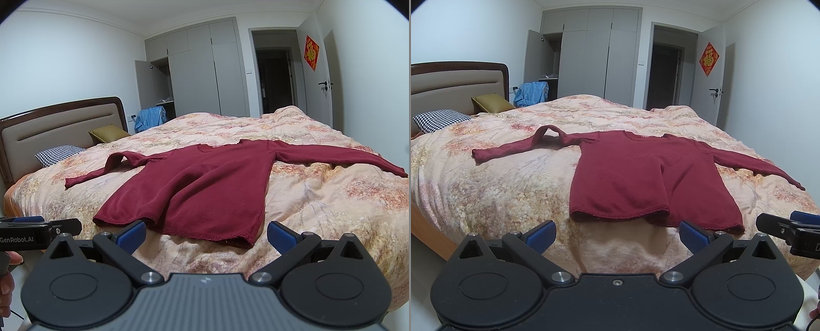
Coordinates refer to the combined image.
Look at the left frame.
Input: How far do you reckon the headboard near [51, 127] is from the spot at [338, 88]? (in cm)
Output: ~354.6 centimetres
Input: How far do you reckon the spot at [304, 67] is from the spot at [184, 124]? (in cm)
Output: ~224.1 centimetres
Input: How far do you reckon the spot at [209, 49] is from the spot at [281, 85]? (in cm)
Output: ~219.3 centimetres
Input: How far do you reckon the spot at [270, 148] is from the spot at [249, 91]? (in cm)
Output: ~261.4 centimetres
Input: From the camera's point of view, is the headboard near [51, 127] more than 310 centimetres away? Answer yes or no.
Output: no
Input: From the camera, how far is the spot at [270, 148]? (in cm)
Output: That's 60.6 centimetres.
